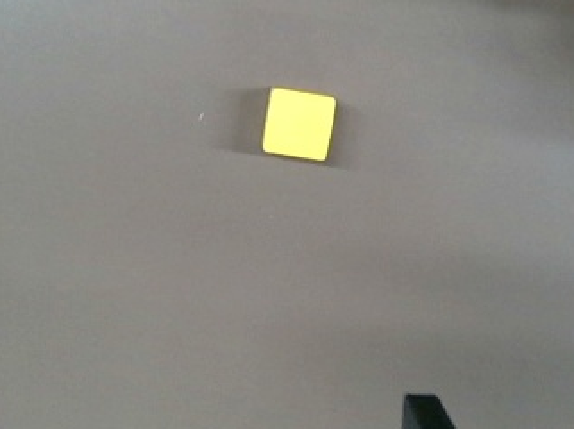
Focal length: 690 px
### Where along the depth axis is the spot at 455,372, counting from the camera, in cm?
63.0 cm.

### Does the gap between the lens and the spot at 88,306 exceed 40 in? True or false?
False.

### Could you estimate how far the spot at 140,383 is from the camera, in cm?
61.9 cm.

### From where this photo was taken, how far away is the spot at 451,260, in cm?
61.0 cm.

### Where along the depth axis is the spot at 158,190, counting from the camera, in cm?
58.5 cm.

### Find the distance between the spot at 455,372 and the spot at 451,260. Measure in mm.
102 mm.

